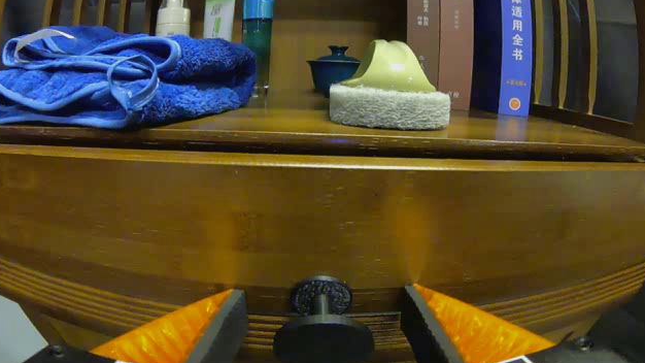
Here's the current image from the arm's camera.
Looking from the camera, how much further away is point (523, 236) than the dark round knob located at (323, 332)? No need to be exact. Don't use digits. three centimetres
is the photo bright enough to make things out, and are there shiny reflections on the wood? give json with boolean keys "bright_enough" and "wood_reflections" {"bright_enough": true, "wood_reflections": true}
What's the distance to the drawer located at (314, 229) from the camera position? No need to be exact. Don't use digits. fourteen centimetres
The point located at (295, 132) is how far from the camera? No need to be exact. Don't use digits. fifteen centimetres
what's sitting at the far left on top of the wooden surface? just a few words a bunched-up blue towel
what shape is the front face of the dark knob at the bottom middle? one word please round
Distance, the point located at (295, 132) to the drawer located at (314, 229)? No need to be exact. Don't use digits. five centimetres
